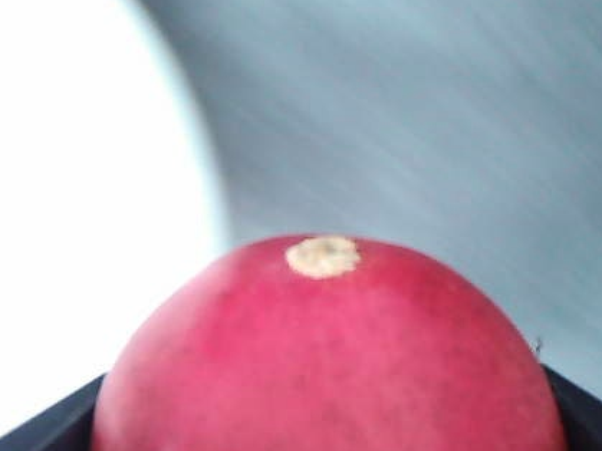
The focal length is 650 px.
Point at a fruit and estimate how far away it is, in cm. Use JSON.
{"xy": [328, 412], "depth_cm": 7.9}
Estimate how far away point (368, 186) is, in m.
0.183
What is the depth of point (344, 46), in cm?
17.4
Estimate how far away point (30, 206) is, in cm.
19.5
